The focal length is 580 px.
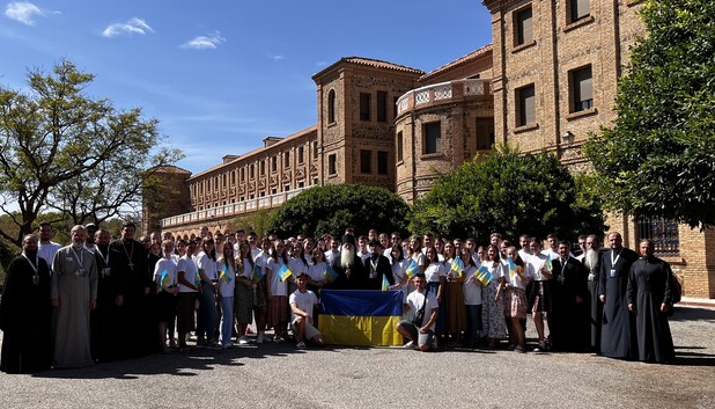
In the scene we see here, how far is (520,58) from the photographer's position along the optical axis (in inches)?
997

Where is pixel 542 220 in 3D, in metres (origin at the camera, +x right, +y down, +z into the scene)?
(4.64, 0.41, 14.89)

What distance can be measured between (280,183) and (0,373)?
4884cm

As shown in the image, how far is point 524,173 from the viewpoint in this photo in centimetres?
1558

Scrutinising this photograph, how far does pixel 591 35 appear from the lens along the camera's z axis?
2222 cm

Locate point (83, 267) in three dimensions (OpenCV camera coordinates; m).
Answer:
(-4.14, 0.94, 8.69)

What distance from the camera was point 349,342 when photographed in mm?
10458

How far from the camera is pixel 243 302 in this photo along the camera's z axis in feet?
35.2

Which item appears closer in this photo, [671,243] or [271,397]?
[271,397]

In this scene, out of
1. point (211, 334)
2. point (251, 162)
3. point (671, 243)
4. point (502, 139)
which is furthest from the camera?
point (251, 162)

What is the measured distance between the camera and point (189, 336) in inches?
453

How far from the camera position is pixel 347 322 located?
10542 millimetres

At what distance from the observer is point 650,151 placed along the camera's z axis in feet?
28.4

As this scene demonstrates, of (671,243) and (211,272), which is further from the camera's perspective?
(671,243)

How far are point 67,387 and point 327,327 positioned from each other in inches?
183

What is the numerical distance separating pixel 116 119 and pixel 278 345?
2644cm

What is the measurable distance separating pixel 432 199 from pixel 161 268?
878cm

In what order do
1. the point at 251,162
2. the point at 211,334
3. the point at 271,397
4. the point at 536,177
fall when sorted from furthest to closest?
1. the point at 251,162
2. the point at 536,177
3. the point at 211,334
4. the point at 271,397

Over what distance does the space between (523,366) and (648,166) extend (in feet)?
11.0

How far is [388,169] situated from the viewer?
4132 cm

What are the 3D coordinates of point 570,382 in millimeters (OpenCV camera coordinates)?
(2685, 2245, 7407)

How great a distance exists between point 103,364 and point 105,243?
190 cm

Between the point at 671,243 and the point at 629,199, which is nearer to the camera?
the point at 629,199
